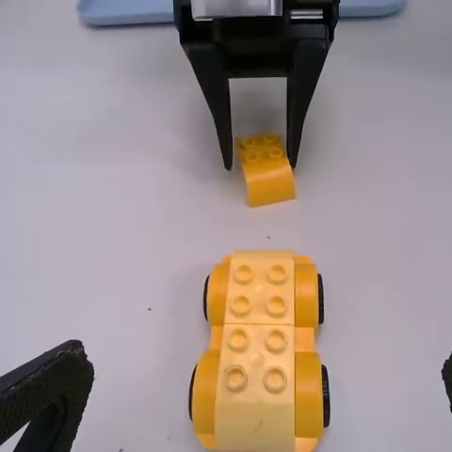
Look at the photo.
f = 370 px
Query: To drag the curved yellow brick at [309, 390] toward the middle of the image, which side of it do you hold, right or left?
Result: left
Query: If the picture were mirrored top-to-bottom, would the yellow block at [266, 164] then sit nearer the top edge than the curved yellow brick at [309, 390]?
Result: no
